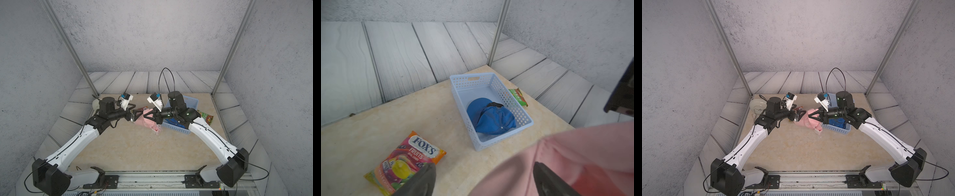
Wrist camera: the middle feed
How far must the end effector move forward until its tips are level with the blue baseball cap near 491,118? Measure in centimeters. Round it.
28 cm
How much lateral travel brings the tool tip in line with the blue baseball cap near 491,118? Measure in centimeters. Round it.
right: 4 cm
